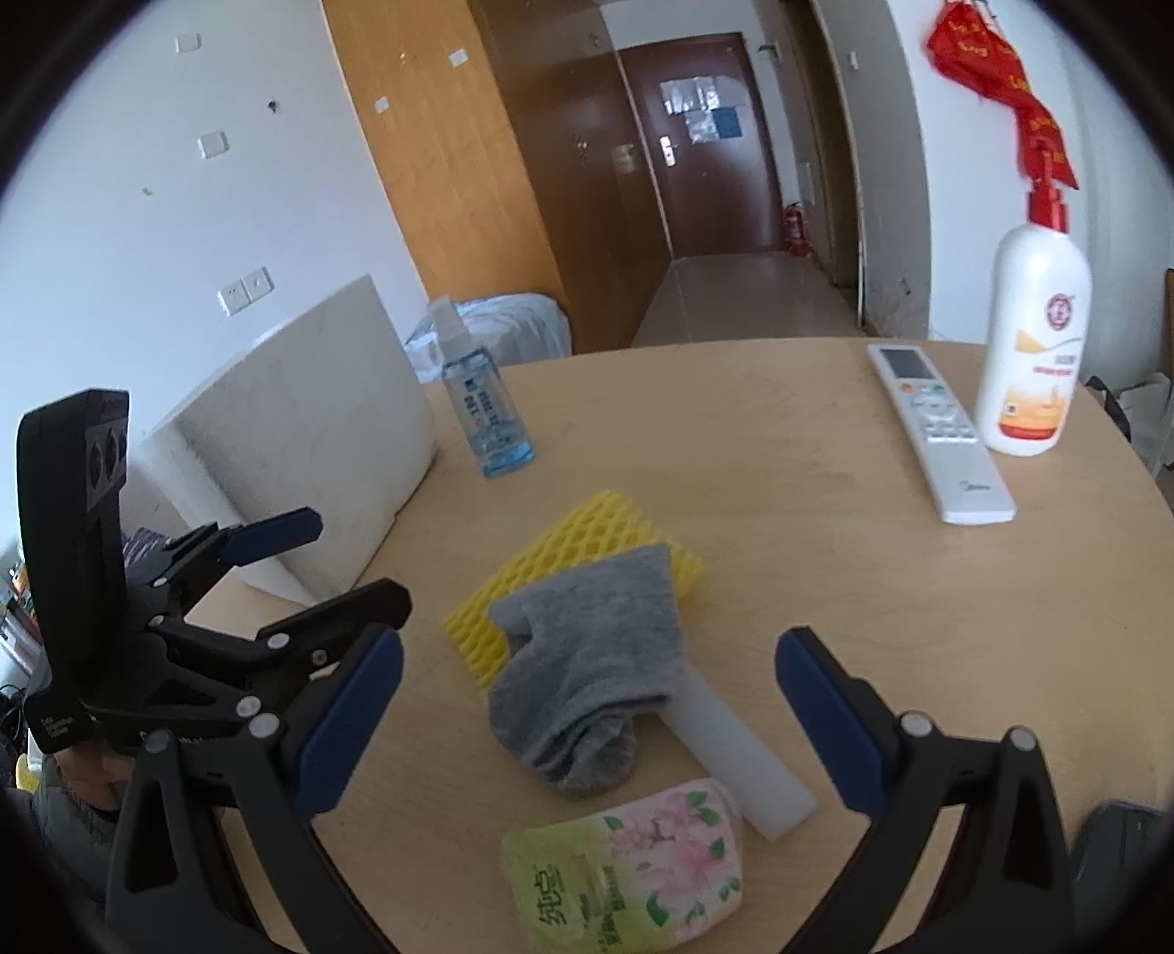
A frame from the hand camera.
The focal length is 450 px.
> The white remote seen at [963, 478] or the blue spray bottle seen at [491, 422], farther from camera?
The blue spray bottle
> Before I do anything, I need to know how wide the blue spray bottle seen at [491, 422] is.
3.5 cm
> Camera-to-grey sock seen at [596, 647] range?
14.9 cm
